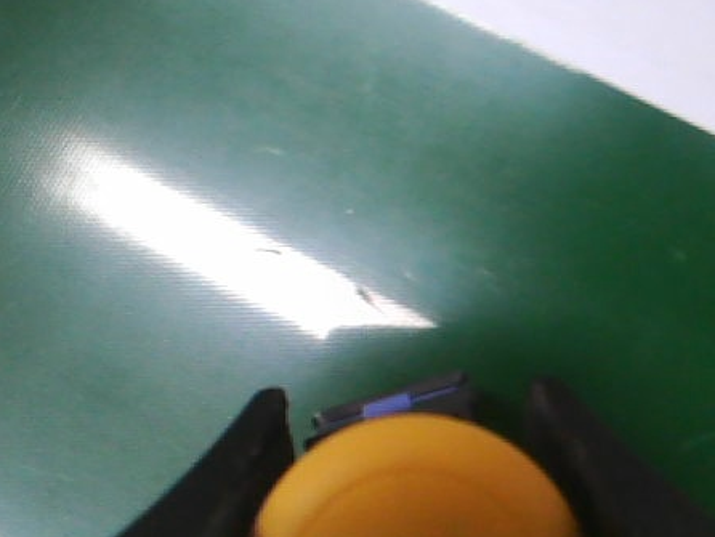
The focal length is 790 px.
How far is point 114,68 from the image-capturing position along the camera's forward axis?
18.4 cm

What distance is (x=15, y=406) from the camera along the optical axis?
0.178 metres

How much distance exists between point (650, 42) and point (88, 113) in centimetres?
17.5

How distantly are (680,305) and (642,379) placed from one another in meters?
0.018

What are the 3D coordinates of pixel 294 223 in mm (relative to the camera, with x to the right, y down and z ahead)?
(-14, -10, 177)

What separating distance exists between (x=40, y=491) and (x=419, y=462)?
117 millimetres

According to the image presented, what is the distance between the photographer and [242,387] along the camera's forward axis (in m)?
0.175

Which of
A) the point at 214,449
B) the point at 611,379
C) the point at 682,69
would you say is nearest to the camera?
the point at 214,449

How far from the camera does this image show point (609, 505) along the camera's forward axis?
0.080m

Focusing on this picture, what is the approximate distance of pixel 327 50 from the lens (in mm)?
180

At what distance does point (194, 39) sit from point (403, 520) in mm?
133

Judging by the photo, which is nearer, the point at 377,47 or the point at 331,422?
the point at 331,422

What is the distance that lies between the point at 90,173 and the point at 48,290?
0.027 m

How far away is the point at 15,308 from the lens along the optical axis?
0.590ft

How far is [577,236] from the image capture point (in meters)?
0.173

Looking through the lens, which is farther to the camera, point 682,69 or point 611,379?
point 682,69

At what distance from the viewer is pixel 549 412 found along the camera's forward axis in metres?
0.101

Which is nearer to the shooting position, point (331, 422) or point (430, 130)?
point (331, 422)

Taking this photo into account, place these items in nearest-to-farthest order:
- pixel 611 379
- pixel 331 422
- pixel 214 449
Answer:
pixel 214 449 < pixel 331 422 < pixel 611 379

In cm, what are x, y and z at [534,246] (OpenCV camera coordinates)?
(3.9, -0.5, 17.3)

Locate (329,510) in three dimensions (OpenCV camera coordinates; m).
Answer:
(-0.003, 0.026, 0.087)

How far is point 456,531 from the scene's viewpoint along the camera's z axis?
85 millimetres

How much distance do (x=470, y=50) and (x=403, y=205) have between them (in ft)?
0.129
